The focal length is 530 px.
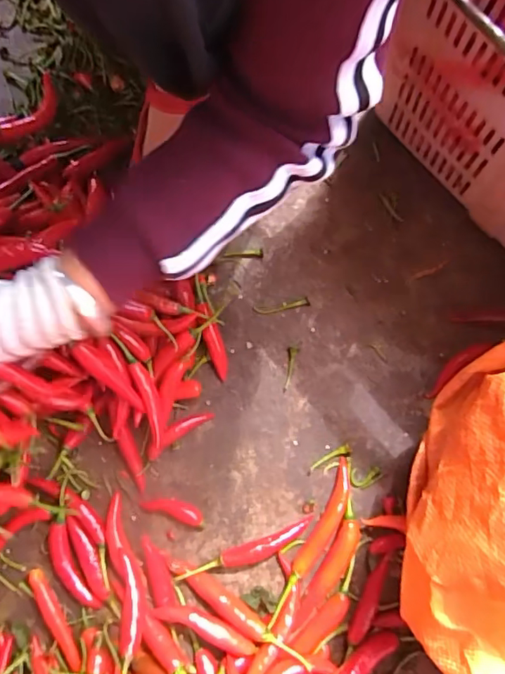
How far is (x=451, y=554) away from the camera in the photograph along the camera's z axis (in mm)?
352

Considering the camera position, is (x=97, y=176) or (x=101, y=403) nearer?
(x=101, y=403)

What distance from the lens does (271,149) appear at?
0.339 meters

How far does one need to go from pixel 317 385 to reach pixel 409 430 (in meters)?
0.106

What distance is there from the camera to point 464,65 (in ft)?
1.419

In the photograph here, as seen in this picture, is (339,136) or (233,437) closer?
(339,136)

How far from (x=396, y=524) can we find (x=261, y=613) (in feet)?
0.510

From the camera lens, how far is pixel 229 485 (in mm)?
542

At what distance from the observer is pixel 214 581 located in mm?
512

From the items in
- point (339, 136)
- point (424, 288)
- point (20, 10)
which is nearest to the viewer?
point (339, 136)

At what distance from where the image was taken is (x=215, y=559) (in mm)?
515

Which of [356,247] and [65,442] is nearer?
[65,442]

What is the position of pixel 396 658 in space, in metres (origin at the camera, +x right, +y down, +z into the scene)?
(0.140, 0.311, 0.510)

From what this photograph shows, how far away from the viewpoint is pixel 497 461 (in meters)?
0.349

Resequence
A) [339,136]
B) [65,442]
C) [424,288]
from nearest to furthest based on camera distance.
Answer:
[339,136] → [65,442] → [424,288]

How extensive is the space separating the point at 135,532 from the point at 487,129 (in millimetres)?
503

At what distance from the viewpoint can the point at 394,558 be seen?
519 mm

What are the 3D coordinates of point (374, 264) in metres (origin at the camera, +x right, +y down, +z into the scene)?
(0.136, -0.080, 0.585)

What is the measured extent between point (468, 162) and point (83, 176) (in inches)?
16.17

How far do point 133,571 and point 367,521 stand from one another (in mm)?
234

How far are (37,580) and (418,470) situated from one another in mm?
384

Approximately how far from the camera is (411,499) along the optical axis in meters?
0.457

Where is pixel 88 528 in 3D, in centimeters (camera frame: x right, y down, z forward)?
(-16.3, 19.0, 52.3)
